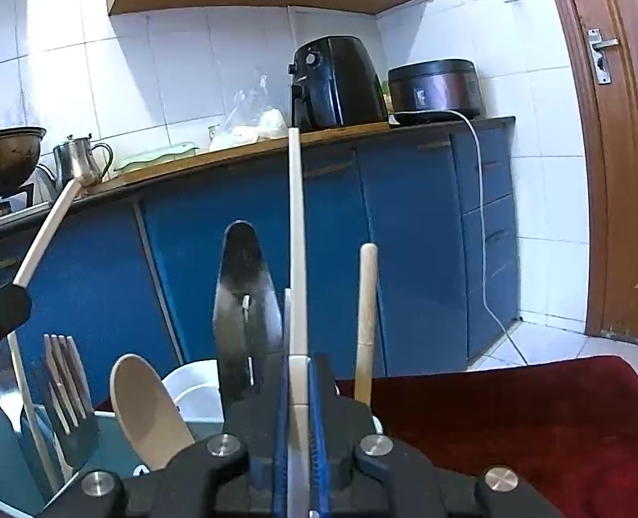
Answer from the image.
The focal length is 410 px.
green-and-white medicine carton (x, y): Can't see any green-and-white medicine carton.
depth reading for the spot at x=220, y=507: 6.5 centimeters.
the air fryer depth from viewpoint: 102.8 centimeters.
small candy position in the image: Small candy not visible.
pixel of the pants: Not visible.
dark red cloth position in the image: x=546, y=441
rice cooker (x, y): x=436, y=88
Euclidean distance the spot at x=464, y=140 to the spot at x=377, y=52: 71.2 centimeters.
